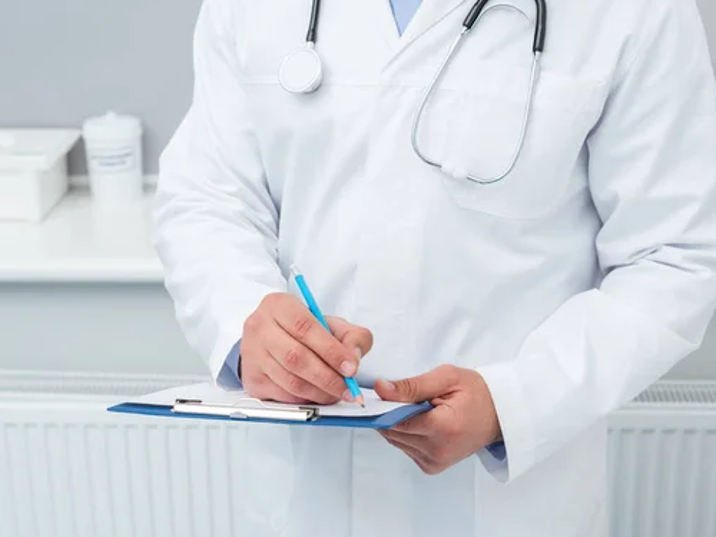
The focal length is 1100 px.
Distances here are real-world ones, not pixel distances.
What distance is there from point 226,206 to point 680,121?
0.47 meters

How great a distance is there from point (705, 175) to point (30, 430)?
115cm

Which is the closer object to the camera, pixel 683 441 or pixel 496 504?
pixel 496 504

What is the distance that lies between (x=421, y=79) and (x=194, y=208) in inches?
11.3

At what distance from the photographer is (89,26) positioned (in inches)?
71.7

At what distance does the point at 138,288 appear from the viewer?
5.61 ft

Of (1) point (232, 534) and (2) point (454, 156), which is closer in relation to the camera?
(2) point (454, 156)

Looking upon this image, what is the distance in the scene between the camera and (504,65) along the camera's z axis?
40.4 inches

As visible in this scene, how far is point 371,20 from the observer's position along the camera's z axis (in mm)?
1054

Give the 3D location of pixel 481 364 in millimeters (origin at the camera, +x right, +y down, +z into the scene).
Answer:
(124, 96, 1102)

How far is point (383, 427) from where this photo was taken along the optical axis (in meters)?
0.85

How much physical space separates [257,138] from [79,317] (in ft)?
2.32

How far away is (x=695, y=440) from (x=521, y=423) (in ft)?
2.57

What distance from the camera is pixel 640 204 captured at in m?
1.02

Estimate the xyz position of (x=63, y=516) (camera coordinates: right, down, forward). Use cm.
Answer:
(-47, 40, 176)

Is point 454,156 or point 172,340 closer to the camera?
point 454,156

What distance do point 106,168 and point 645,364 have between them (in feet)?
3.55

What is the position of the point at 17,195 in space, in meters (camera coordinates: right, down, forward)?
(-0.55, -0.12, 1.78)

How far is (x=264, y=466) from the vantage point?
4.00 feet

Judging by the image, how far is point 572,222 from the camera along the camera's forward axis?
3.55 feet

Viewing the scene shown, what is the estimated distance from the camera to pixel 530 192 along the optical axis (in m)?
1.03
